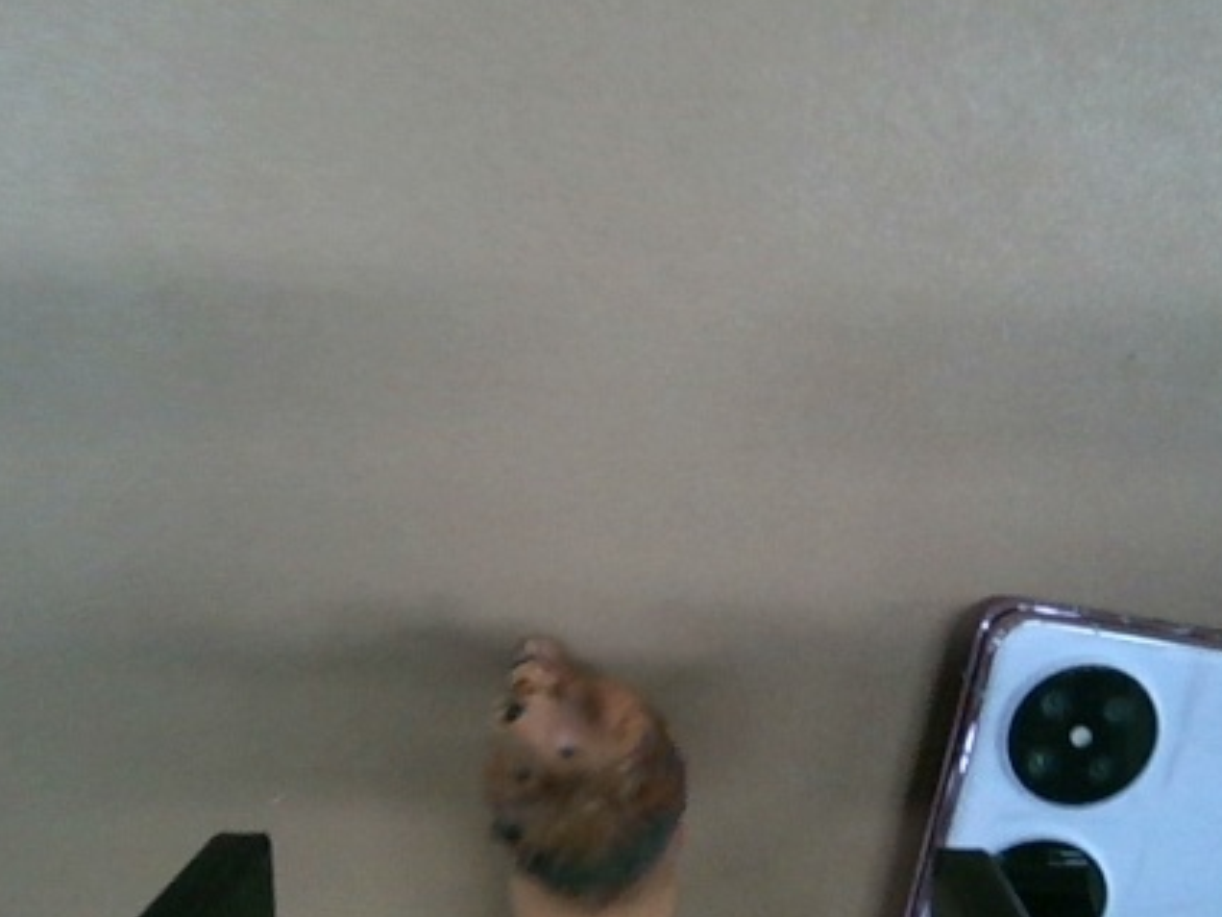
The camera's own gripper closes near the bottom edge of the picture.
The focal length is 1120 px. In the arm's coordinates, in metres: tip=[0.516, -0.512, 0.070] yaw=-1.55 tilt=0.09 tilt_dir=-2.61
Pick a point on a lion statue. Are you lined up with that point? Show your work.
Lion statue: pixel (589, 857)
Going straight down, the gripper lands at: (606, 850)
Gap right in the picture ≈ -0.003 m
Gap up in the picture ≈ -0.001 m
Picture right, in the arm's axes = (cos(yaw), sin(yaw)) = (cos(-1.55), sin(-1.55)) = (0.021, -1.000)
Picture up, in the arm's axes = (-sin(yaw), cos(yaw)) = (1.000, 0.021)
Move = gap right × picture right + gap up × picture up = -0.003 × (0.021, -1.000) + (-0.001) × (1.000, 0.021) = (-0.001, 0.003) m
Target = tip + move = (0.516, -0.512) + (-0.001, 0.003) = (0.515, -0.509) m
Distance to move = √((-0.001)² + 0.003²) = 0.003 m
Lined up (within 0.02 m)? 0.003 < 0.02, so yes
